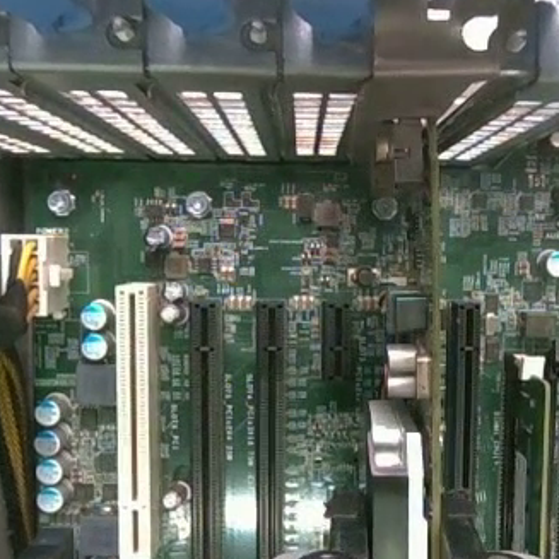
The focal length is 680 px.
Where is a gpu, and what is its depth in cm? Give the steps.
Location: (399, 496)
Opposite edges: (370, 546), (428, 545)
Size in the image = √((428 − 370)² + (546 − 545)²) = 58 px
True size ≈ 1.2 cm
Depth = focal length × true size / size in the image = 680 × 1.2 / 58 = 14.1 cm
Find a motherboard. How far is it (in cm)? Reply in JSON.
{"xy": [245, 248], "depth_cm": 21.4}
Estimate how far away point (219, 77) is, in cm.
10.9
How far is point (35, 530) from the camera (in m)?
0.210
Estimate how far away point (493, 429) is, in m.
0.223
